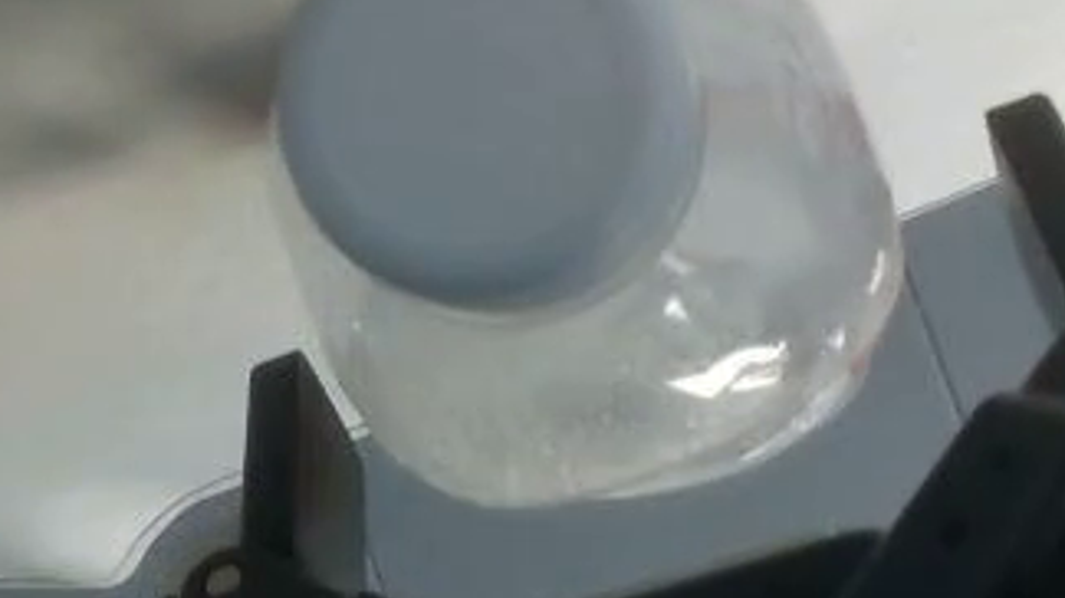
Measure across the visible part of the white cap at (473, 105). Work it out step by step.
Physical size ≈ 3.2 cm
Edge pixels: (287, 170), (675, 35)
Size in the image = √((675 − 287)² + (170 − 35)²) = 411 px
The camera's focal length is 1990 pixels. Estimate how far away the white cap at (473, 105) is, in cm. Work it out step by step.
Distance = focal length × physical size / size in the image = 1990 × 3.2 / 411 = 15.5 cm
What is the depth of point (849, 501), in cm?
129.5
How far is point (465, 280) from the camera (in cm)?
15.6
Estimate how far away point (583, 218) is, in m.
0.153
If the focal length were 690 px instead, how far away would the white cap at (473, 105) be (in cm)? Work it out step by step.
Distance = focal length × physical size / size in the image = 690 × 3.2 / 411 = 5.4 cm
